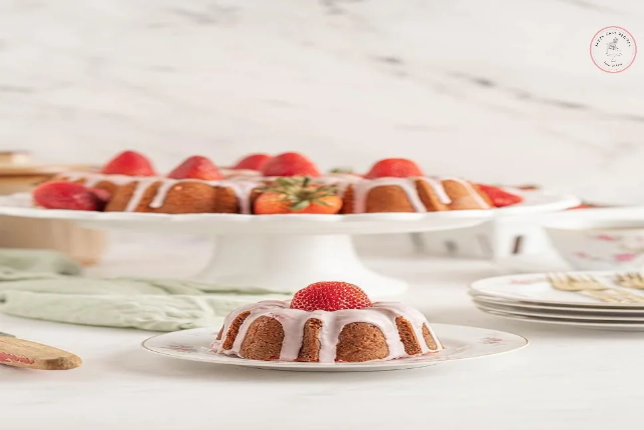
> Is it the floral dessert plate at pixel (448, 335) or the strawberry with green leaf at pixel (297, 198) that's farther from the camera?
The strawberry with green leaf.
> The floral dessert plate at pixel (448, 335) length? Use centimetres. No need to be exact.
16 centimetres.
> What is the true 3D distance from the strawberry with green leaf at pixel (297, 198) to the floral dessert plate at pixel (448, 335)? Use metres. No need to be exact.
0.20 metres.
